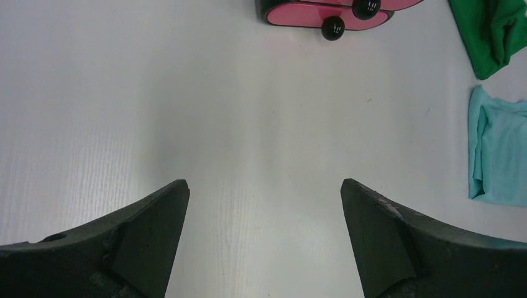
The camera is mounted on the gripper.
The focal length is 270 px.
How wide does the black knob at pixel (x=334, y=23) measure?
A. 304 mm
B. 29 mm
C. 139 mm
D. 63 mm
B. 29 mm
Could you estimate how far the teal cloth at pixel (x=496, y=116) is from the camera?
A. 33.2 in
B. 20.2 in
B. 20.2 in
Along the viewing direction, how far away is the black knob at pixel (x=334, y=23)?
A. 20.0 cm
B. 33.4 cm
B. 33.4 cm
